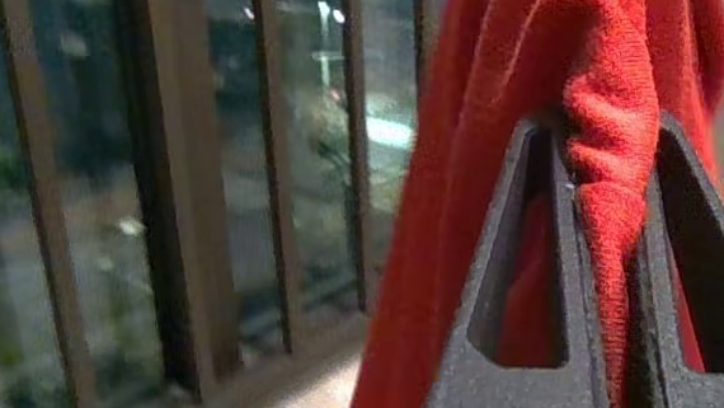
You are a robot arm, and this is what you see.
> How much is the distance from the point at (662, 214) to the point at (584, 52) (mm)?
28 mm.
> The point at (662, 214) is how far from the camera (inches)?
4.2 in.
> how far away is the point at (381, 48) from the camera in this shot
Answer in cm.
116.7 cm.
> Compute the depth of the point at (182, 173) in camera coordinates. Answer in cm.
95.3 cm.
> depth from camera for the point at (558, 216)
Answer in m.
0.105 m.
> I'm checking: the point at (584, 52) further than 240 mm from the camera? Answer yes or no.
No.
